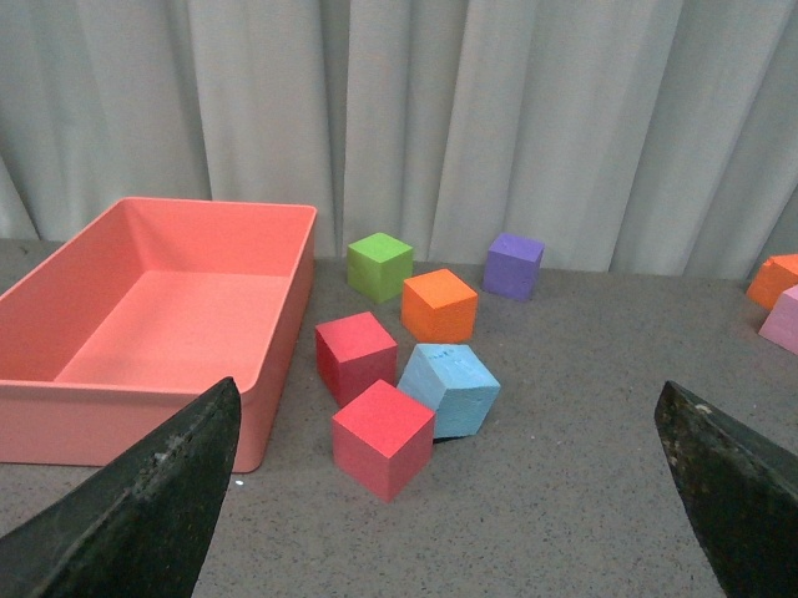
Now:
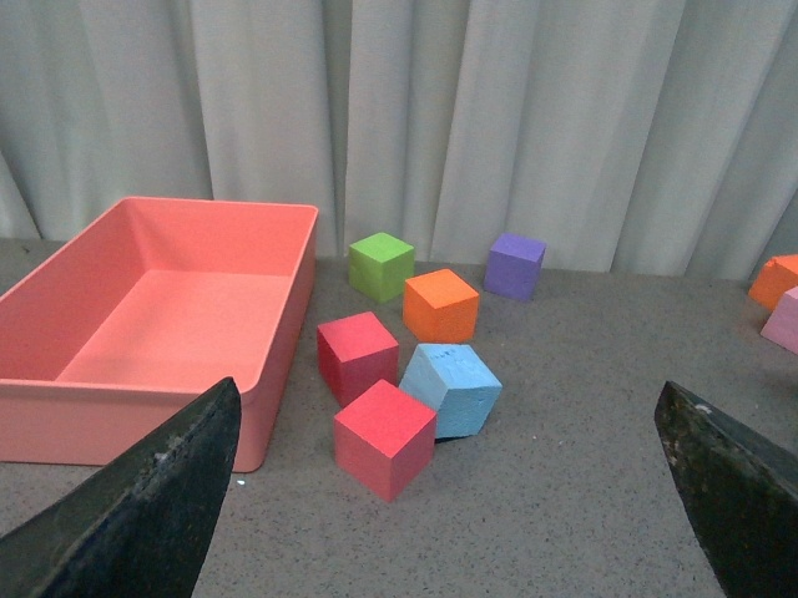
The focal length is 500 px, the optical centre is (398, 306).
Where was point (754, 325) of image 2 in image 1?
[753, 325]
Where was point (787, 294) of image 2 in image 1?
[785, 294]
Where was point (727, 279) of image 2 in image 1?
[725, 279]
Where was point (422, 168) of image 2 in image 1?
[420, 168]
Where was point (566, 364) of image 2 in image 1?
[565, 364]
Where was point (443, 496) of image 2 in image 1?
[441, 496]
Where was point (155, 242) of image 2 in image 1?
[153, 242]
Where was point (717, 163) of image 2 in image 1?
[715, 163]
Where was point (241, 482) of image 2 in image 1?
[239, 483]
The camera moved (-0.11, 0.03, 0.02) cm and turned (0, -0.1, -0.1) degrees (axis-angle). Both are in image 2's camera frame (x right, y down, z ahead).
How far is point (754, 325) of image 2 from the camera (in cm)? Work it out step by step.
Same point in image 1: (753, 325)
Lens distortion: small
With the camera's turn undone = (753, 325) rotated by (0, 0.1, 0.1) degrees = (754, 326)
Shift in y = 326 − 325 = 1 px, too small to triangulate
Estimated depth ≈ 63.9 cm
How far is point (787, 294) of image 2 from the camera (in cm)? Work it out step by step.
Same point in image 1: (785, 294)
Lens distortion: small
With the camera's turn undone = (785, 294) rotated by (0, 0.1, 0.1) degrees = (786, 295)
Shift in x = 786 − 787 = -1 px, too small to triangulate
Estimated depth ≈ 58.3 cm
